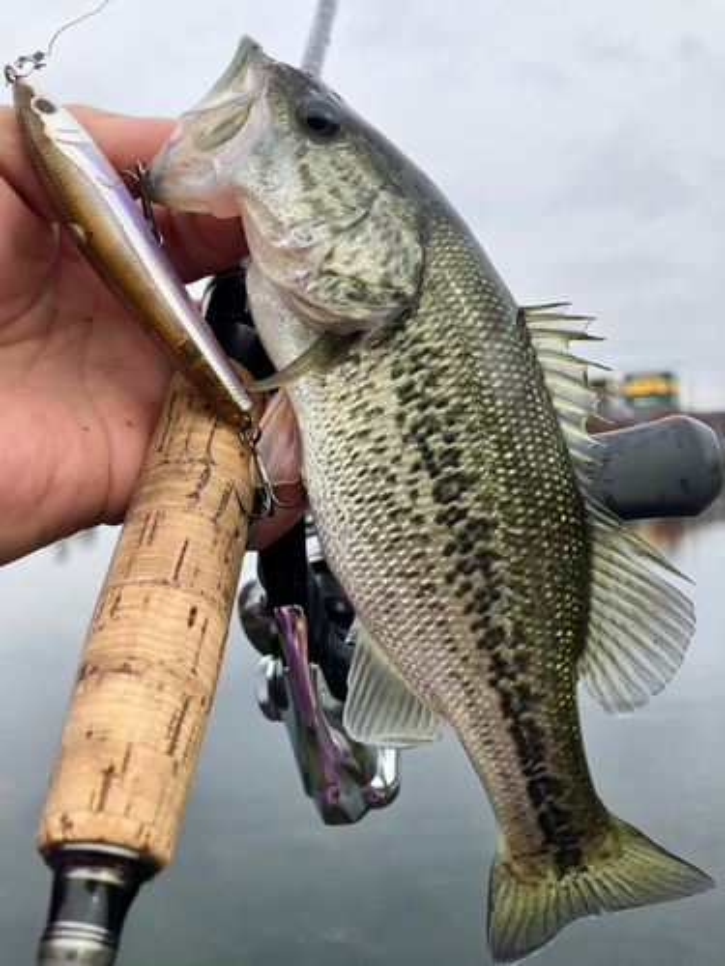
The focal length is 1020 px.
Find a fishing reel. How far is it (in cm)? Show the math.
Pixel: (314, 679)
Endpoints: (275, 543), (352, 822)
Span in pixels = sqrt((352 - 275)^2 + (822 - 543)^2) = 289 px
Real span: about 9.3 cm
Distance = focal length * real span / span in pixels = 1020 * 9.3 / 289 = 32.8 cm
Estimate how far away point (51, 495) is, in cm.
29.5
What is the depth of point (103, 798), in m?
0.188
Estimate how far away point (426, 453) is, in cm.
27.9
